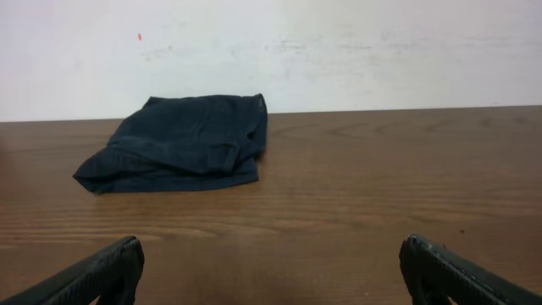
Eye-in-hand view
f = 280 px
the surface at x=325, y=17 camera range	530 millimeters
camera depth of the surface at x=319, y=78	588 millimeters
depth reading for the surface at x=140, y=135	447 millimeters
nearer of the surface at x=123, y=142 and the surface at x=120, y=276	the surface at x=120, y=276
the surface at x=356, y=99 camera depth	618 millimeters
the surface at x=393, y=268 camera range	279 millimeters
